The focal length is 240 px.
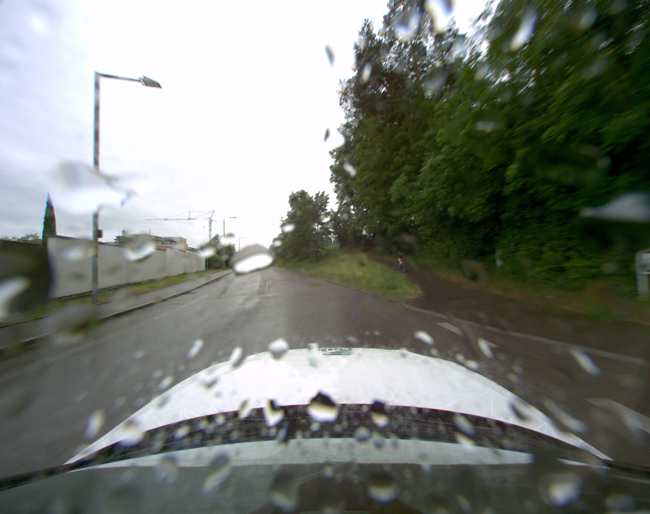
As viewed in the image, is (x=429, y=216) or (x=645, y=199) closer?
(x=645, y=199)

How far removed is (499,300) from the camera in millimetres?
6592

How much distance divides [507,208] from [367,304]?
18.8 ft

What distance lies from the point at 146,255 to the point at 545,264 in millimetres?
20066

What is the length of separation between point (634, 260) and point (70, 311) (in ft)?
47.1

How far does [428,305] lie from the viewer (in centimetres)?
660

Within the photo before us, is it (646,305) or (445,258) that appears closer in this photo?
(646,305)

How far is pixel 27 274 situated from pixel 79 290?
203cm

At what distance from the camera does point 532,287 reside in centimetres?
706

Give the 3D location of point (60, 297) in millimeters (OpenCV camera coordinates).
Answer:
(-9339, 1420, 8436)

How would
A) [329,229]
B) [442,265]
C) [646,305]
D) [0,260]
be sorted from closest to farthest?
[646,305] → [0,260] → [442,265] → [329,229]

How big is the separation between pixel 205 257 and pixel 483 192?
35.1 meters

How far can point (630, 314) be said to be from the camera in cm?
479

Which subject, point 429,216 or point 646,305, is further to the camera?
point 429,216

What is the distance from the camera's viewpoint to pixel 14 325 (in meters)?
5.83

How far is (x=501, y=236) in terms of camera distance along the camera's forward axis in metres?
9.15

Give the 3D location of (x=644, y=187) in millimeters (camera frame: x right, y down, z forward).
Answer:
(6485, -1387, 5008)

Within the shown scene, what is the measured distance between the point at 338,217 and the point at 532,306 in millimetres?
27628

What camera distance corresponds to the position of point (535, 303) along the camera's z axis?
6.06 metres

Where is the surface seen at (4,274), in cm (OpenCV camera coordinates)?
(-922, 52, 690)

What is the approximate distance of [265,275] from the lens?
2215 cm

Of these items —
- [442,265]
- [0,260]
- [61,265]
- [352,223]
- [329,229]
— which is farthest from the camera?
[329,229]

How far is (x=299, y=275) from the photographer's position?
783 inches
